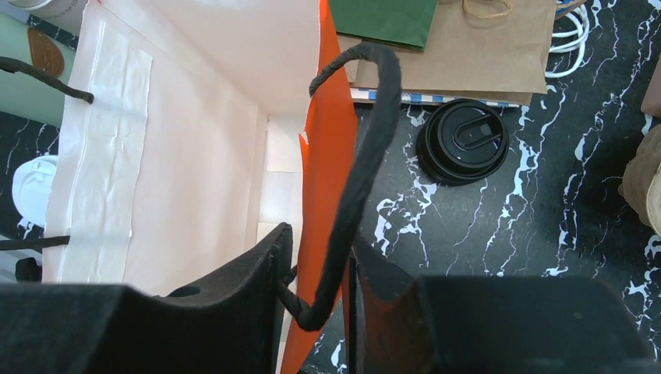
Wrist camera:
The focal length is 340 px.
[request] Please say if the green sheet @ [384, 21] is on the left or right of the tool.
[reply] Right
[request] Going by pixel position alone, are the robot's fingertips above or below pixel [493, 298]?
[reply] Above
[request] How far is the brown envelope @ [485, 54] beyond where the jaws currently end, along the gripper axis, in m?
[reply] 0.247 m
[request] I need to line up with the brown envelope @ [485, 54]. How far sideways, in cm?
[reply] Right 17.1 cm
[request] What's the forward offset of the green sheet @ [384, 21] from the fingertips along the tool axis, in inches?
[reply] 11.4 in
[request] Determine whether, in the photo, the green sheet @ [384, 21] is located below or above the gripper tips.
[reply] Above
